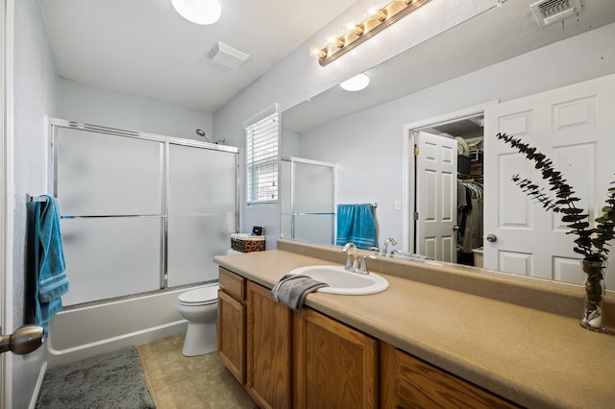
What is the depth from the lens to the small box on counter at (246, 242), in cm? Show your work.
Opposite edges: (230, 243), (265, 243)
Actual size across the line of sight ≈ 31.6 cm
Apparent size = 265 - 230 = 35 px
Focal length ≈ 270 px
Distance from the camera = focal length × actual size / apparent size = 270 × 31.6 / 35 = 243.8 cm
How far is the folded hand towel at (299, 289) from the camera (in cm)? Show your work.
Opposite edges: (271, 293), (328, 285)
Actual size across the line of sight ≈ 23.6 cm
Apparent size = √((328 - 271)² + (293 - 285)²) = 58 px
Distance from the camera = focal length × actual size / apparent size = 270 × 23.6 / 58 = 109.9 cm
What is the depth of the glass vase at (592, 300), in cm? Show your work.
Opposite edges: (593, 260), (593, 331)
Actual size across the line of sight ≈ 19.7 cm
Apparent size = 331 - 260 = 71 px
Distance from the camera = focal length × actual size / apparent size = 270 × 19.7 / 71 = 74.9 cm
